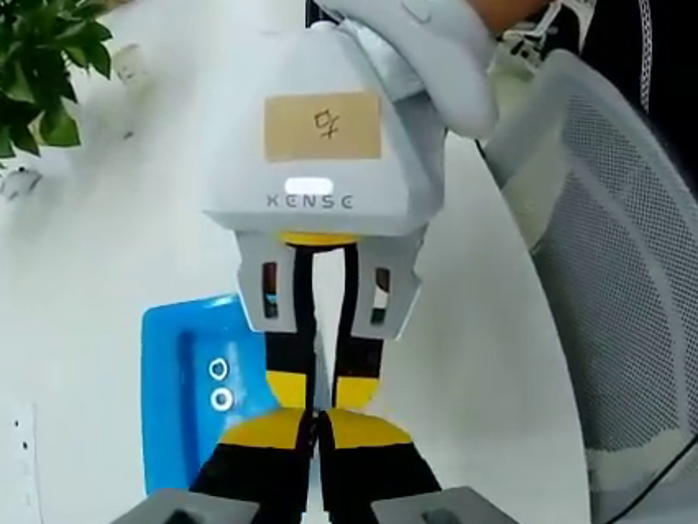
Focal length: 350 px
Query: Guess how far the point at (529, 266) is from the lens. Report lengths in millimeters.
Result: It's 305 millimeters away.
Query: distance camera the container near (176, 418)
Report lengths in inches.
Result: Maybe 9.8 inches.
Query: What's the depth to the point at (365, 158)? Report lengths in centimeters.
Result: About 7.2 centimeters from the camera.
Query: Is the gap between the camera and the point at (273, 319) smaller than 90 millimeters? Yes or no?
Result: No
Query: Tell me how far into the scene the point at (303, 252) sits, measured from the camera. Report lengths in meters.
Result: I'd say 0.155 meters.
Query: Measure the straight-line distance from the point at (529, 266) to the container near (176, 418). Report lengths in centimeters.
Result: Close to 34.9 centimeters.
